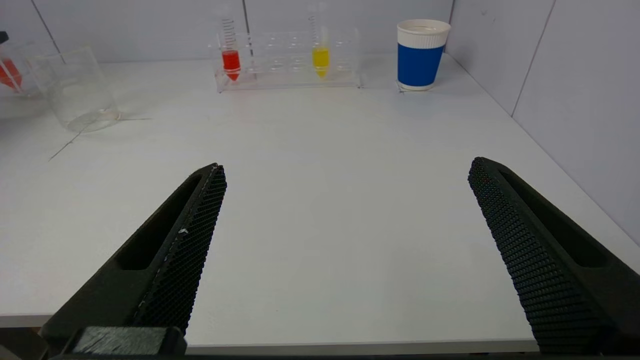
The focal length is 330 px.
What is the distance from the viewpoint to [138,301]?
6.9cm

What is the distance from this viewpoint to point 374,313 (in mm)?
226

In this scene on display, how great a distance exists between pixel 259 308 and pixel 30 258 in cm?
20.8

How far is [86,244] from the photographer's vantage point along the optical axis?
0.285m

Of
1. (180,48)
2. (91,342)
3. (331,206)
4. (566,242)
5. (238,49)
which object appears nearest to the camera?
(91,342)

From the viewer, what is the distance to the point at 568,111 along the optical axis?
337mm

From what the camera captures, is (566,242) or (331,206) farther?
(331,206)

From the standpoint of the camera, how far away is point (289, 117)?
1.506ft

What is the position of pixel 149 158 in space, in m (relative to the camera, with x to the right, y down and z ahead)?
(-0.208, -0.031, 0.389)

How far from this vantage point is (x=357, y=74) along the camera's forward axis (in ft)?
1.779

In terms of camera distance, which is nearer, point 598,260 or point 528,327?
point 598,260

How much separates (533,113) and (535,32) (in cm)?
9.5

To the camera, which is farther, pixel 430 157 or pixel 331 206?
pixel 430 157

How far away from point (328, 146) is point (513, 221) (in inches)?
12.31

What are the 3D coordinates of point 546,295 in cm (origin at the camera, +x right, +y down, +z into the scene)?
(5.5, 2.7, 7.9)

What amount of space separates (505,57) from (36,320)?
57.9cm

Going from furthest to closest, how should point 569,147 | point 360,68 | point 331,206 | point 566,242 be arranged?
1. point 360,68
2. point 569,147
3. point 331,206
4. point 566,242

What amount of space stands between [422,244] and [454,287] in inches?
1.73

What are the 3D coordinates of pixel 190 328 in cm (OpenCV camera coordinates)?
(-9.0, 9.9, 22.1)

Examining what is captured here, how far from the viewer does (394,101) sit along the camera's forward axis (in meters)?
0.490

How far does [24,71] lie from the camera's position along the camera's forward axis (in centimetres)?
57.0

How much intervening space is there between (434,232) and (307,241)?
0.111 metres

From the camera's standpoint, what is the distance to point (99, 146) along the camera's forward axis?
41.6 centimetres
